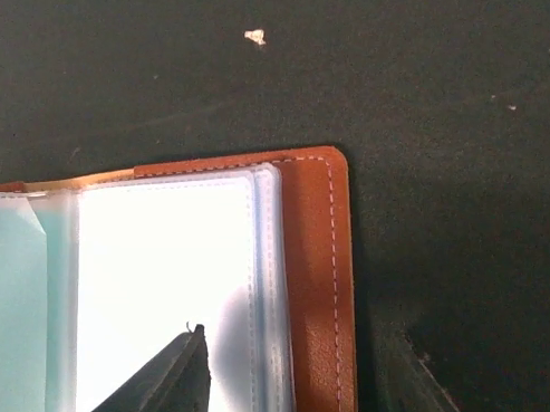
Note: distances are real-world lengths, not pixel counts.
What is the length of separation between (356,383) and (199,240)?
5.0cm

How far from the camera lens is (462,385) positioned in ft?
0.23

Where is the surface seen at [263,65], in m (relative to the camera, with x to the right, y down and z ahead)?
(-0.003, -0.038, 0.117)

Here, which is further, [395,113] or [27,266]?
[27,266]

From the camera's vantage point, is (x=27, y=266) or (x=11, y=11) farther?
(x=11, y=11)

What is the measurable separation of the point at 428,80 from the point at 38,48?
0.13 metres

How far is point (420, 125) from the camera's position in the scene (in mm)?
101

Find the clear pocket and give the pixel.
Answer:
(167,268)

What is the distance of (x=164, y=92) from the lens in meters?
0.13

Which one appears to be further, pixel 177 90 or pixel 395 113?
pixel 177 90

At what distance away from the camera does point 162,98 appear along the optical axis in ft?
0.42

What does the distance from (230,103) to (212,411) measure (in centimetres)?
7.9

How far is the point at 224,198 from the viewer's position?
0.11 meters

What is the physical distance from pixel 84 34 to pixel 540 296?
148 mm

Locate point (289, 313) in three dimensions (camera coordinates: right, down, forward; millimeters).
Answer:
(3, 25, 102)

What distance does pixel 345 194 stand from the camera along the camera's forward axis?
10.3 centimetres

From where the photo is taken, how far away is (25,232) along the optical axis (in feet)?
0.41

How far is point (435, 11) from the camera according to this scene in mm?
102
